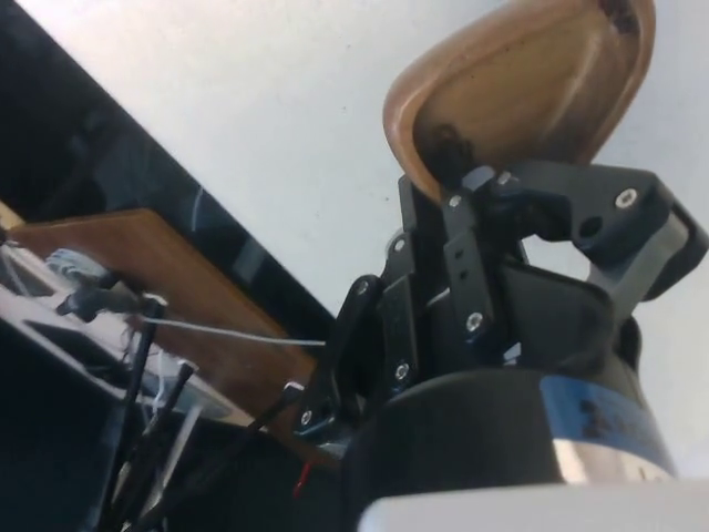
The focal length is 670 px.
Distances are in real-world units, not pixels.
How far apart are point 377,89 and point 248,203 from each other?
0.690ft

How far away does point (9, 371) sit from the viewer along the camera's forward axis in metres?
2.270

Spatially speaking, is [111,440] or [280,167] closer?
[280,167]

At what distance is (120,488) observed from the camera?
106.5cm

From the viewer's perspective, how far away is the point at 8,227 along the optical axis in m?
1.045

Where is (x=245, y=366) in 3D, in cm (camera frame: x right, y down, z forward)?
(-18.1, 14.3, 109.2)

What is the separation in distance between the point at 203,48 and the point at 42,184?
32.36 inches

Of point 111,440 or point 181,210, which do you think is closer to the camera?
point 181,210

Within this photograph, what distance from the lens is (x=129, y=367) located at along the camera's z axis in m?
1.403

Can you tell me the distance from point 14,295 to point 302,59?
1.134 metres

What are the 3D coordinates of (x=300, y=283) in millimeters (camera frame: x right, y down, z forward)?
(-56, 5, 669)

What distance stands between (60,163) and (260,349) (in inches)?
17.44

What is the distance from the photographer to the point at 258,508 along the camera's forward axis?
4.944 ft

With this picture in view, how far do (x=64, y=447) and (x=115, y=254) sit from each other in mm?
1636

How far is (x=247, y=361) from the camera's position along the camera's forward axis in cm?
106.3

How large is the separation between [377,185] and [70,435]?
84.18 inches

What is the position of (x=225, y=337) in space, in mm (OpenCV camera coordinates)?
(-196, 89, 1005)

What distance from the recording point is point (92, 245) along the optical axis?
908 mm

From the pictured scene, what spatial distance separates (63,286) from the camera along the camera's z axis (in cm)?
113.1

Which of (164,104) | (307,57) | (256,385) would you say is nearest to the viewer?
(307,57)

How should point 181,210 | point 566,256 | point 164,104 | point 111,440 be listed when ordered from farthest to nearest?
point 111,440 → point 181,210 → point 164,104 → point 566,256

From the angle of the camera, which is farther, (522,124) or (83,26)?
(83,26)

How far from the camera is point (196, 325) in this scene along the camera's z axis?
1.003 metres
